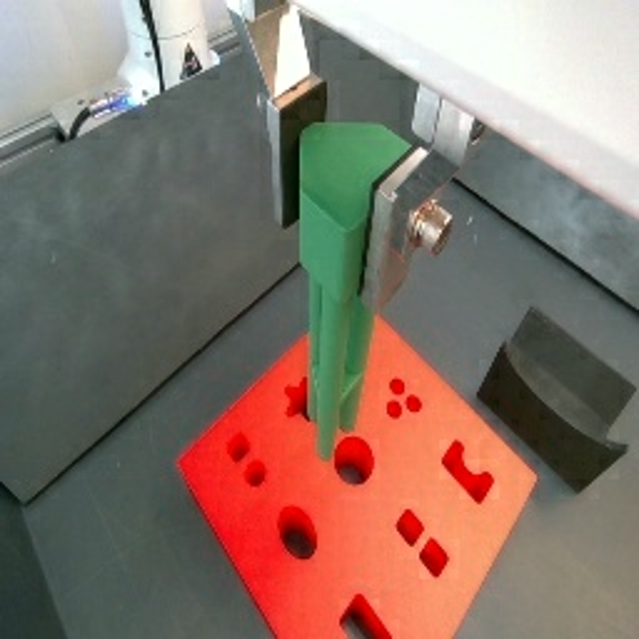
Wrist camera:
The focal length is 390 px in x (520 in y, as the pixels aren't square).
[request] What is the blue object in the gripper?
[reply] The object in the gripper is green, not blue; it has a faceted top and long prongs.
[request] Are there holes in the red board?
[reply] Yes, several.
[request] What is the distance between the camera and the spot at pixel (567, 215)? Reply in plain English.
[reply] 526 millimeters, roughly.
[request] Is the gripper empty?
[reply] No, it's holding something.
